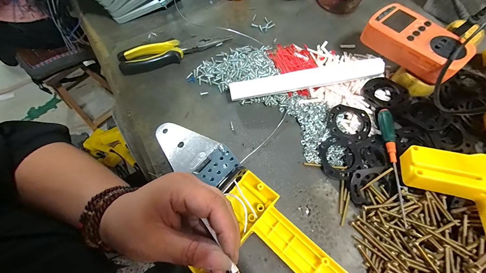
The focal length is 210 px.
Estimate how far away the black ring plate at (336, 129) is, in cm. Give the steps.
Edges: (326, 123), (371, 123)
Real span across the line of sight ≈ 6.2 cm
Apparent span = 371 - 326 = 45 px
Distance = focal length × real span / apparent span = 210 × 6.2 / 45 = 28.9 cm
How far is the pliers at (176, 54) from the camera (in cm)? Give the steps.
Edges: (118, 64), (232, 36)
Real span across the line of sight ≈ 20.0 cm
Apparent span = √((232 - 118)² + (64 - 36)²) = 117 px
Distance = focal length × real span / apparent span = 210 × 20.0 / 117 = 35.9 cm
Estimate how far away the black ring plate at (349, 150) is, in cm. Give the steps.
Edges: (335, 137), (335, 179)
Real span across the line of sight ≈ 5.6 cm
Apparent span = 179 - 137 = 42 px
Distance = focal length × real span / apparent span = 210 × 5.6 / 42 = 28.0 cm
